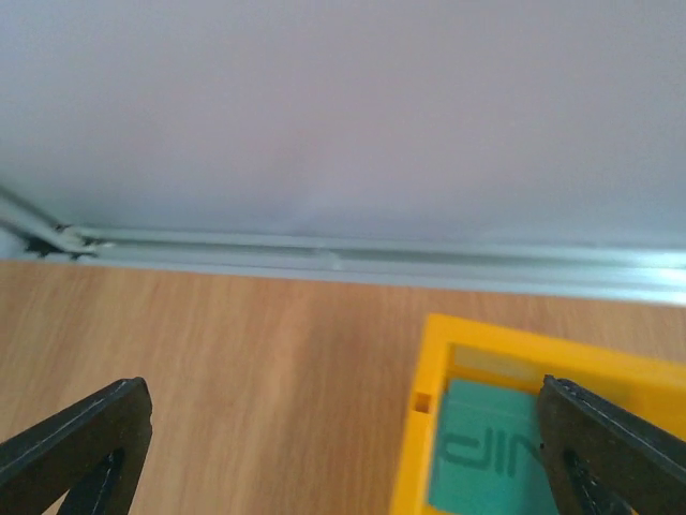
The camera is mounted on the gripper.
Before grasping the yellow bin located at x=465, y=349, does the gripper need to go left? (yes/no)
No
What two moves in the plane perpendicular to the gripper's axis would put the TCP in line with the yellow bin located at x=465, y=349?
4.8 cm to the right; 3.4 cm down
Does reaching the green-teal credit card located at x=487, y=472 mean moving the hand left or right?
Right
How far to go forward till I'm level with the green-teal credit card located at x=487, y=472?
6.5 cm
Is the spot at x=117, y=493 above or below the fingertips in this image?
Below
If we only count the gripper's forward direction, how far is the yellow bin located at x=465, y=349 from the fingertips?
6.2 cm
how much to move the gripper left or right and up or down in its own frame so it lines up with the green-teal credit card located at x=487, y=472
7.0 cm to the right; 11.1 cm down
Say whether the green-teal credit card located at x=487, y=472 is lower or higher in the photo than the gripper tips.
Lower
